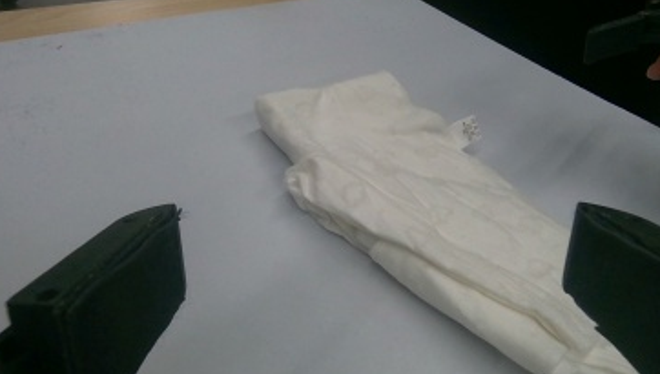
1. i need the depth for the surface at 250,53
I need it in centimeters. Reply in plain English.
Close to 36.6 cm.
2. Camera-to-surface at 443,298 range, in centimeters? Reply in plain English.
Somewhere near 19.8 cm.
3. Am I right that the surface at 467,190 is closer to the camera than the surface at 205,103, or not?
Yes.
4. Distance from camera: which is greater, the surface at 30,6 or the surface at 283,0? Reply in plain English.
My answer is the surface at 30,6.
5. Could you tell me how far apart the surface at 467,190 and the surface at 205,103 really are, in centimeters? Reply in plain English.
Best guess: 20.0 cm.
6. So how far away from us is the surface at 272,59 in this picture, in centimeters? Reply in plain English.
About 36.7 cm from the camera.
